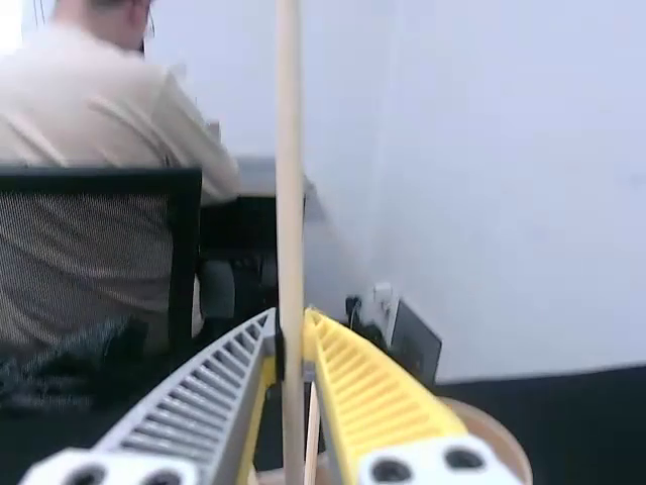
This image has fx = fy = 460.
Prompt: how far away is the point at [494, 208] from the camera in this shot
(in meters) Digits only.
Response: 0.93

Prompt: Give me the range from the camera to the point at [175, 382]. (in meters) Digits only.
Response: 0.09

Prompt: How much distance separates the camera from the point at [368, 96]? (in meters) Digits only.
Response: 1.41

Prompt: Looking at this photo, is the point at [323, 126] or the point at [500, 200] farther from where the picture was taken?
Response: point at [323, 126]

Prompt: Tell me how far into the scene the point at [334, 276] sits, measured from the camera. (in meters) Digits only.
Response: 1.59

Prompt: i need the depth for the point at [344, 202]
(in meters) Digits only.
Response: 1.50

